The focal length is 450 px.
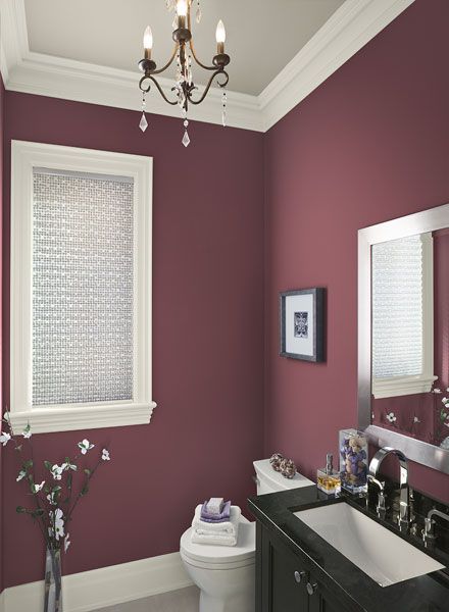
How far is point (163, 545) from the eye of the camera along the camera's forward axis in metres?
2.69

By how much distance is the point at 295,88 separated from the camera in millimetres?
2514

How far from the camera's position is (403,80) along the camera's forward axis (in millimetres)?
1801

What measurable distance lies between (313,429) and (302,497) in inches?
21.1

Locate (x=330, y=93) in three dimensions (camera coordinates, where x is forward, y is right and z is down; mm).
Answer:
(2271, 530, -1069)

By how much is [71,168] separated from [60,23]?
27.0 inches

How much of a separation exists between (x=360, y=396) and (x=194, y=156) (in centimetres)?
171

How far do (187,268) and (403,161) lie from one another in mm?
1378

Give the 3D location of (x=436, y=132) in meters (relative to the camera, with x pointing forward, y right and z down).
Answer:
(1.65, 0.77, -0.63)

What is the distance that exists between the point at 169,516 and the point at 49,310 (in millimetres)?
1402

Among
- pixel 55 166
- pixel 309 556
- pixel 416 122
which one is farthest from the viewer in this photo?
pixel 55 166

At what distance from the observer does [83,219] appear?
101 inches

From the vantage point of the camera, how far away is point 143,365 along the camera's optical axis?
2621 millimetres

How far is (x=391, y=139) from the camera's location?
73.6 inches

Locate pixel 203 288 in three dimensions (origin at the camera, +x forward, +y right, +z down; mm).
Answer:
(2783, -129, -110)

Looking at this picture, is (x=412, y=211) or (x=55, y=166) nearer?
(x=412, y=211)

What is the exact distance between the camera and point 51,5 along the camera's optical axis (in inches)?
77.7

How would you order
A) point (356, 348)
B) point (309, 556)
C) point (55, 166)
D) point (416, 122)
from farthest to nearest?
1. point (55, 166)
2. point (356, 348)
3. point (416, 122)
4. point (309, 556)

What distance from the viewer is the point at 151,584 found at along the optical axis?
104 inches

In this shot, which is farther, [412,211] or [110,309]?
[110,309]

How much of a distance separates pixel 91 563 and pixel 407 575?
5.84ft

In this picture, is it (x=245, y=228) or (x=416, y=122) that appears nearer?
(x=416, y=122)

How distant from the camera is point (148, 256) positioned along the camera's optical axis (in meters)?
2.63
